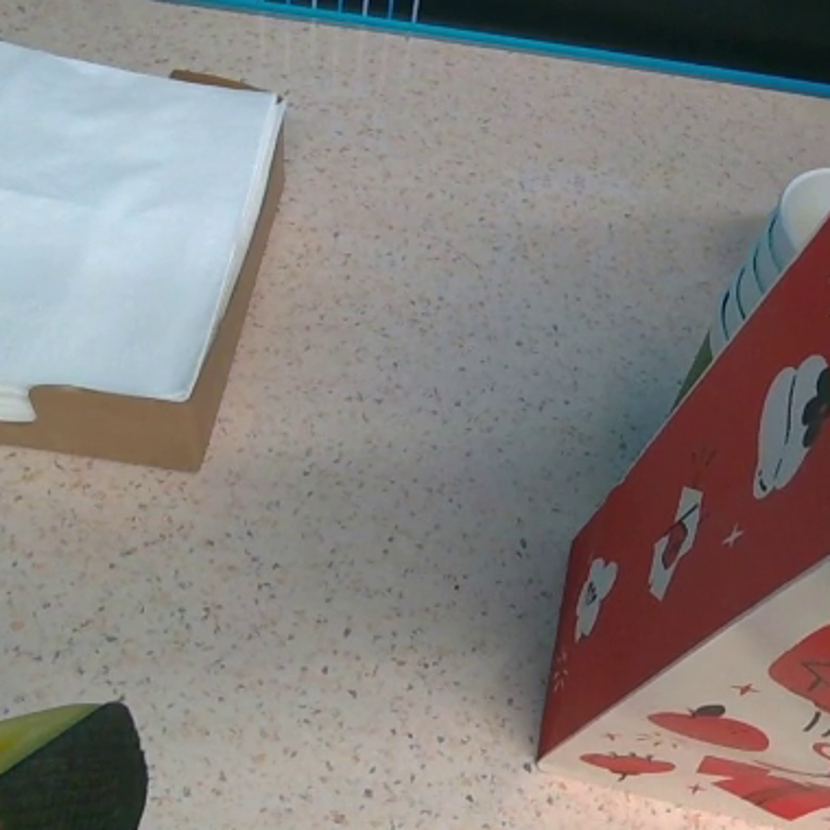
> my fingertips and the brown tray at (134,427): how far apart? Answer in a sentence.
The straight-line distance between the gripper tips and the brown tray at (134,427) is 0.325 metres.
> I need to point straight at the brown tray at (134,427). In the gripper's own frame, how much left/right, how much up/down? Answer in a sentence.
To line the gripper up with the brown tray at (134,427) in its own frame, it should move 0.180 metres to the left and 0.088 metres down.
